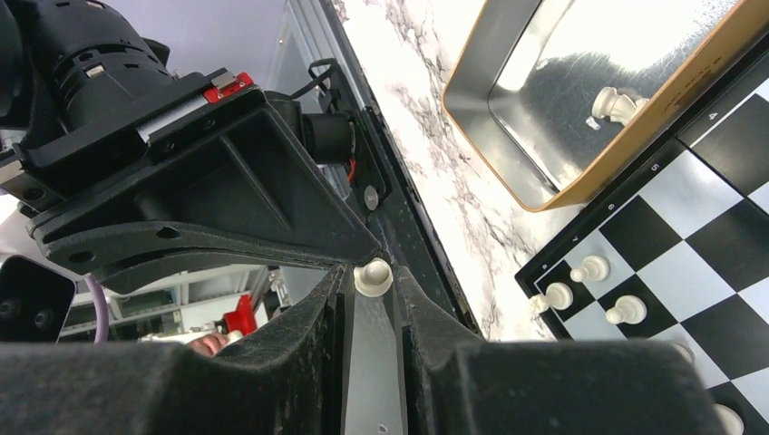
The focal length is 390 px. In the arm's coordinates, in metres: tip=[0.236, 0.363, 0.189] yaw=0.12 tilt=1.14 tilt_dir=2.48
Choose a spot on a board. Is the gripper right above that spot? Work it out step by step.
Board: pixel (674, 222)
Where the gripper would land: (599, 223)
Offset right in the picture ~ 0.038 m
Offset up in the picture ~ 0.007 m
Picture right, in the arm's axes = (cos(yaw), sin(yaw)) = (cos(0.12), sin(0.12)) = (0.993, 0.120)
Picture up, in the arm's axes = (-sin(yaw), cos(yaw)) = (-0.120, 0.993)
Move = offset right * picture right + offset up * picture up = 0.038 * (0.993, 0.120) + 0.007 * (-0.120, 0.993) = (0.037, 0.012) m
New position = tip + move = (0.236, 0.363) + (0.037, 0.012) = (0.273, 0.375) m
Length of the move = sqrt(0.037**2 + 0.012**2) = 0.039 m
Lined up (within 0.02 m)? 0.039 >= 0.02, so no
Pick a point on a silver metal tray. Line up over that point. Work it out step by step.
Silver metal tray: pixel (551, 49)
Where the gripper would land: (599, 223)
Offset right in the picture ~ -0.045 m
Offset up in the picture ~ 0.108 m
Picture right, in the arm's axes = (cos(yaw), sin(yaw)) = (cos(0.12), sin(0.12)) = (0.993, 0.120)
Picture up, in the arm's axes = (-sin(yaw), cos(yaw)) = (-0.120, 0.993)
Move = offset right * picture right + offset up * picture up = -0.045 * (0.993, 0.120) + 0.108 * (-0.120, 0.993) = (-0.058, 0.102) m
New position = tip + move = (0.236, 0.363) + (-0.058, 0.102) = (0.178, 0.465) m
Length of the move = sqrt((-0.058)**2 + 0.102**2) = 0.117 m
Lined up before moving (within 0.02 m)? 0.117 >= 0.02, so no
